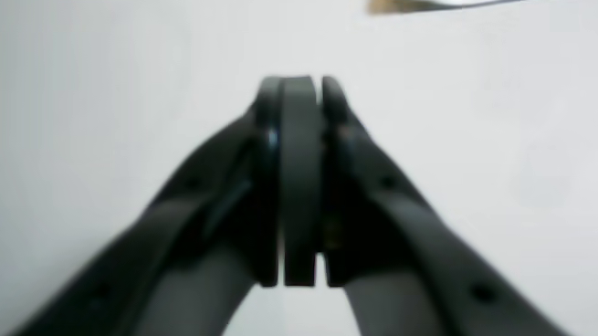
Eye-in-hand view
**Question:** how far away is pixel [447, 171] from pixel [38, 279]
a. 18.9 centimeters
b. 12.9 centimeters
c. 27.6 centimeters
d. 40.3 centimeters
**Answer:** a

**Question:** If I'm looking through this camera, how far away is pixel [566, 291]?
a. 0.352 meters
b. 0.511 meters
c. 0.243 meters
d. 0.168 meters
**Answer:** d

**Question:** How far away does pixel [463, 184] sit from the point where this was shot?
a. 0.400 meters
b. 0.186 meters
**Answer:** b

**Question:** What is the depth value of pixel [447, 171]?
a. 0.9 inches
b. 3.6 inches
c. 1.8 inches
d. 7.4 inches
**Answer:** d

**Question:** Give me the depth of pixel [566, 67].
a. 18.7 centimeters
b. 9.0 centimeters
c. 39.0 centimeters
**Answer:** a

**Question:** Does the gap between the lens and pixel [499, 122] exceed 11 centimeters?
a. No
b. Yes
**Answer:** b

